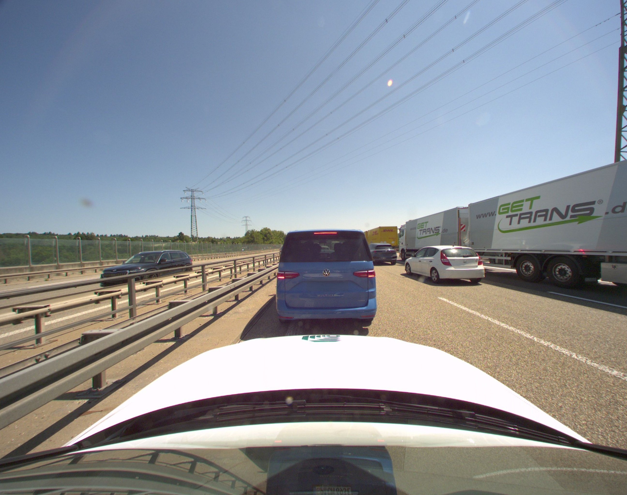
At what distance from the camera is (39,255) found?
65.2 ft

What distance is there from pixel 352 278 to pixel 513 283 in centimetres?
828

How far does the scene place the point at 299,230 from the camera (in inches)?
188

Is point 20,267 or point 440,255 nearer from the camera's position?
point 440,255

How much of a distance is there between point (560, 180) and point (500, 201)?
8.45 ft

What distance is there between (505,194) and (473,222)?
2.29m

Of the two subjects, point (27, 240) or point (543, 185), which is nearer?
point (543, 185)

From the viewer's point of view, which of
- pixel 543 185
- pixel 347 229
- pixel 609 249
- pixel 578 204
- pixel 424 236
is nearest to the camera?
pixel 347 229

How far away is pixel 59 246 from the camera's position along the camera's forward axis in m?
21.5

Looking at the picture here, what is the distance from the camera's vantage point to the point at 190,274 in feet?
28.4

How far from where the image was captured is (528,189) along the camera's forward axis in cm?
892

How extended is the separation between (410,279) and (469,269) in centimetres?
237

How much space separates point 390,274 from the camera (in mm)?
12320

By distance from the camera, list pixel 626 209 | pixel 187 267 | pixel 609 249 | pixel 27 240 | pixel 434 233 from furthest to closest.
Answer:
pixel 27 240, pixel 434 233, pixel 609 249, pixel 626 209, pixel 187 267

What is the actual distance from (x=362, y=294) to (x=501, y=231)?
9675 millimetres

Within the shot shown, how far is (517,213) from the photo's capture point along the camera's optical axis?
31.0 ft

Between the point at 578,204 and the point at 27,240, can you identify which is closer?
the point at 578,204

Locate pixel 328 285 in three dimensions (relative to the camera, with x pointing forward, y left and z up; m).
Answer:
(4.15, -0.18, -0.68)

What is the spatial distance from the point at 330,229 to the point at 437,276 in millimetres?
6182

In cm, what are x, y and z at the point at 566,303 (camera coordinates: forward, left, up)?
(580, -616, -140)

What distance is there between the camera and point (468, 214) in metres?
12.5

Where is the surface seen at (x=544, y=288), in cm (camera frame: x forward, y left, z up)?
(763, -736, -138)

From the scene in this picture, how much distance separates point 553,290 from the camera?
737 centimetres
